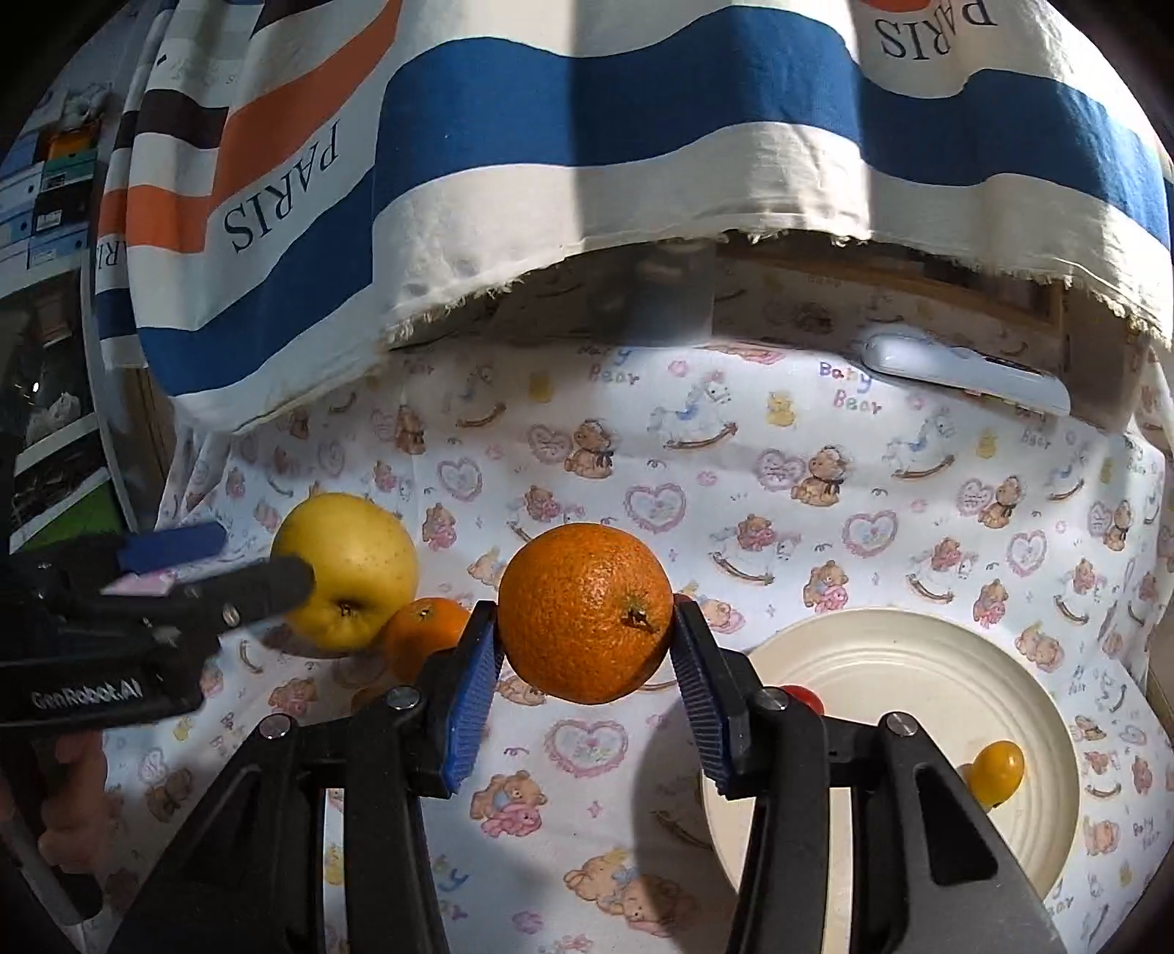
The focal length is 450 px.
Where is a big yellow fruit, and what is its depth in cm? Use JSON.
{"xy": [360, 551], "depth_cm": 19.3}
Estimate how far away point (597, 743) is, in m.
0.176
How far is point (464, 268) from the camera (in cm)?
13.9
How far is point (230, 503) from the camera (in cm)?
36.1
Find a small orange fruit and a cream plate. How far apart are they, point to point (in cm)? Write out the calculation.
Small orange fruit: pixel (585, 597), depth ≈ 10.3 cm
Cream plate: pixel (870, 664), depth ≈ 18.9 cm
Offset across the image ≈ 16.1 cm
Depth offset = 18.9 − 10.3 = 8.6 cm
Straight-line distance = √(offset across the image² + depth offset²) = √(16.1² + 8.6²) = 18.3 cm
